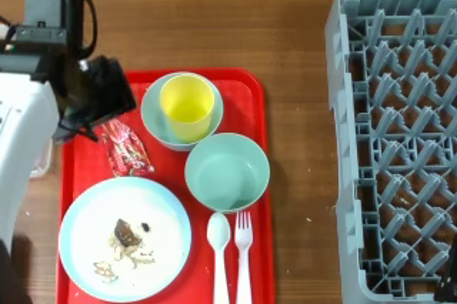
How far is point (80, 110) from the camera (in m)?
0.717
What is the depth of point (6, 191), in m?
0.502
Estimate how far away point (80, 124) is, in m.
0.763
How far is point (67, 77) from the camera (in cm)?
59.6
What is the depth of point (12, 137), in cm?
52.1
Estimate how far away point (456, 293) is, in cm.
68.7
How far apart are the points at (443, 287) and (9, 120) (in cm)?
48.9
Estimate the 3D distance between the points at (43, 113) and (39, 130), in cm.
1.6
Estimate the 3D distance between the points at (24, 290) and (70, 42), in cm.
28.7
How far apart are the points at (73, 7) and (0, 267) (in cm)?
32.9
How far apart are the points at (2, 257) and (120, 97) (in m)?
0.356
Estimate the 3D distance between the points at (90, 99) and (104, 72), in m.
0.059
